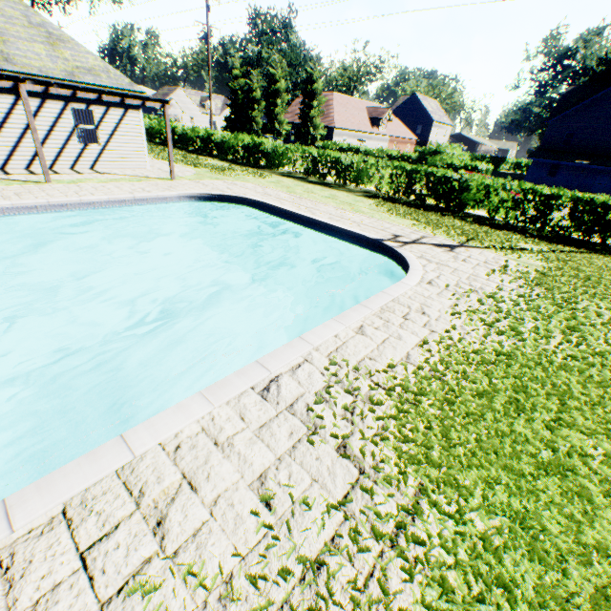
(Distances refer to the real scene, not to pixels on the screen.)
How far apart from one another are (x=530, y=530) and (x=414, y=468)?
982 mm

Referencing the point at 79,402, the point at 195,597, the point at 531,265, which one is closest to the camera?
the point at 195,597

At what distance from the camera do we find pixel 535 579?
90.2 inches

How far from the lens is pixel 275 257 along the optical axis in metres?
13.1

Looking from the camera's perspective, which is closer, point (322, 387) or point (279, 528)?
point (279, 528)

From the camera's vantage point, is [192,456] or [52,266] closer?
[192,456]

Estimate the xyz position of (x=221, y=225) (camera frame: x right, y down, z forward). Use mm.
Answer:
(-3723, -3553, 13617)

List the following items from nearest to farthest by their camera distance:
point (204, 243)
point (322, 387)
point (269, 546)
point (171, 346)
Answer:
point (269, 546) < point (322, 387) < point (171, 346) < point (204, 243)

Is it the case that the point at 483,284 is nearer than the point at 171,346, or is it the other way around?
the point at 483,284

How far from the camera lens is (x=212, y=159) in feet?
76.8

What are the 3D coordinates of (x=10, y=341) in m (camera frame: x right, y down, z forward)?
(-7.30, 0.88, 7.55)

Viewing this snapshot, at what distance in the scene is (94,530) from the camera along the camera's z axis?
2.28 m

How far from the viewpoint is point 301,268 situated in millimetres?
12266

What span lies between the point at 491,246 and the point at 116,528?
11861mm

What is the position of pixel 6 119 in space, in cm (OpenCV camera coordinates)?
(-1179, -731, 1203)

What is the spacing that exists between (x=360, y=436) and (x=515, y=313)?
485 cm

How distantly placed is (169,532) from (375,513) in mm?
1649

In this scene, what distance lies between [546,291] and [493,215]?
8709mm

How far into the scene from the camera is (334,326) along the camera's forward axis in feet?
16.3

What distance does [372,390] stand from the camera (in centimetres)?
386

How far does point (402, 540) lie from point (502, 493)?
3.73ft

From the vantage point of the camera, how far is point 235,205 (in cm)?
1318

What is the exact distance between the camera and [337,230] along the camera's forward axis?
1052cm
